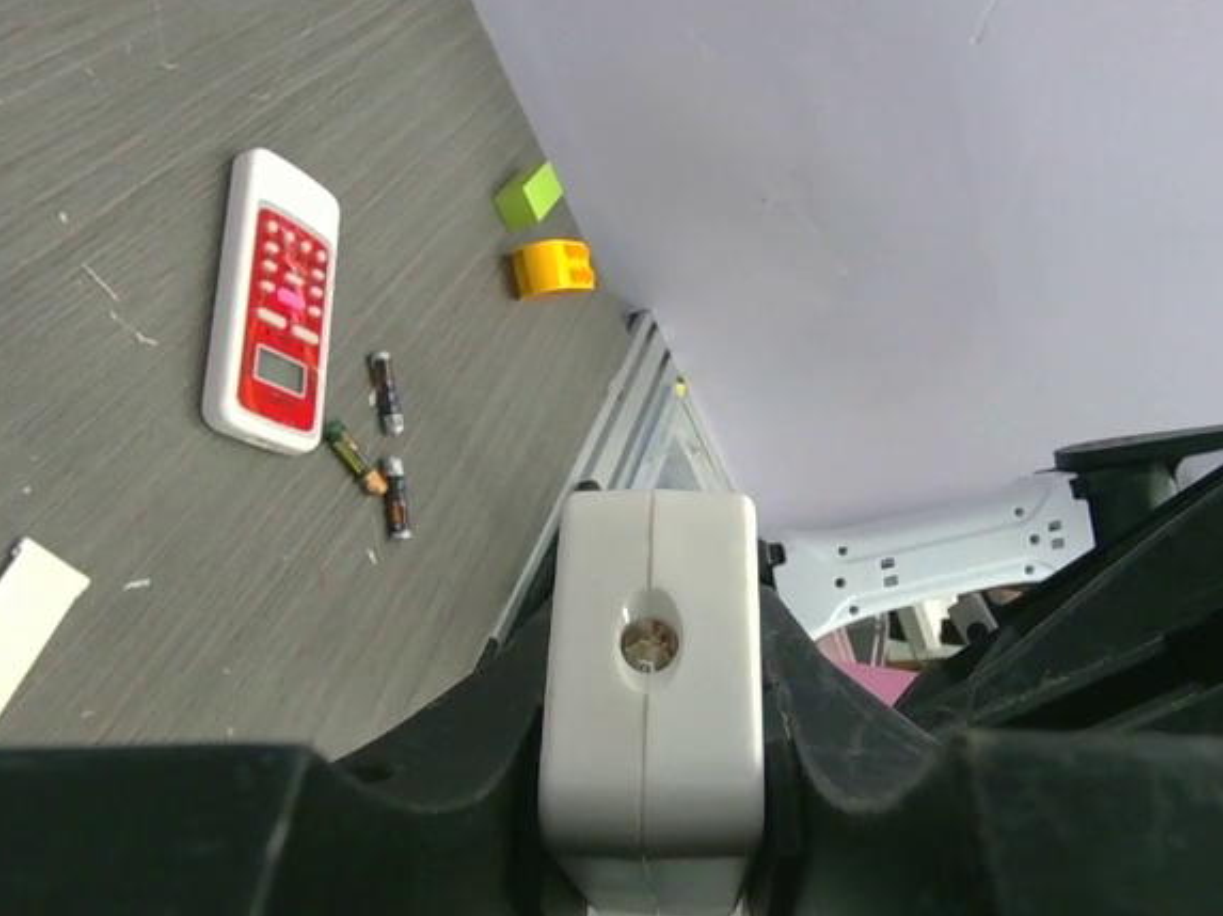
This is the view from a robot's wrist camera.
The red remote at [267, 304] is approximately 0.054 metres in width.
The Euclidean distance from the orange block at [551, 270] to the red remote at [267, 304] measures 0.234 metres.
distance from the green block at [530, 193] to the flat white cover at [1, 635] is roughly 0.415 metres
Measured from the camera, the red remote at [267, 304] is 0.399 metres away.
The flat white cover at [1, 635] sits 0.294 metres from the camera.
